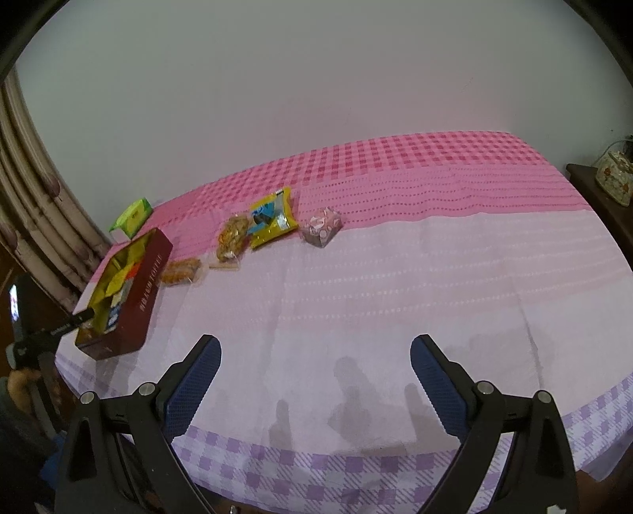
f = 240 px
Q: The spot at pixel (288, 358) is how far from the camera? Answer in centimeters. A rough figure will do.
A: ~21 centimetres.
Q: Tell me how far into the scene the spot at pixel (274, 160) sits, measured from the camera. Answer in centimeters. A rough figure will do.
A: ~53 centimetres.
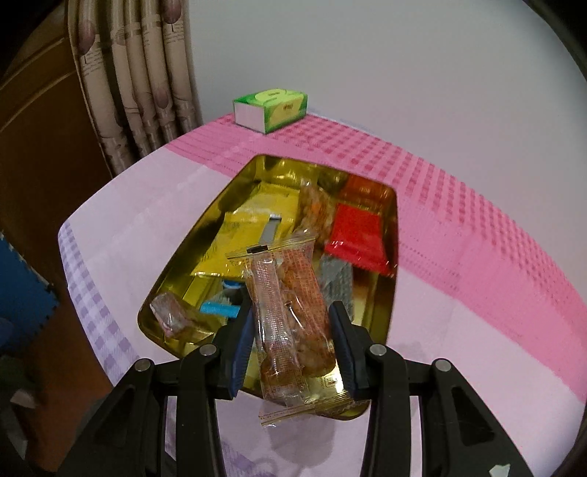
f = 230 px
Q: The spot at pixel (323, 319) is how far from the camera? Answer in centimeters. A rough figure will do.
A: ~11 centimetres.
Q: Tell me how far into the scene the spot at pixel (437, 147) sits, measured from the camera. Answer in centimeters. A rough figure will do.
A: ~36 centimetres.
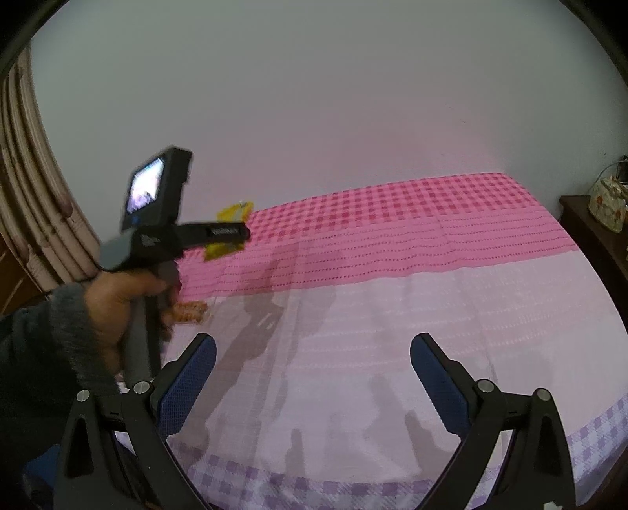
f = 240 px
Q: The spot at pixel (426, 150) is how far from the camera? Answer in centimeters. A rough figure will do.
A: ~44 centimetres.
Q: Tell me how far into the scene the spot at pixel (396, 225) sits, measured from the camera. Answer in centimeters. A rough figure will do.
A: ~38 centimetres.
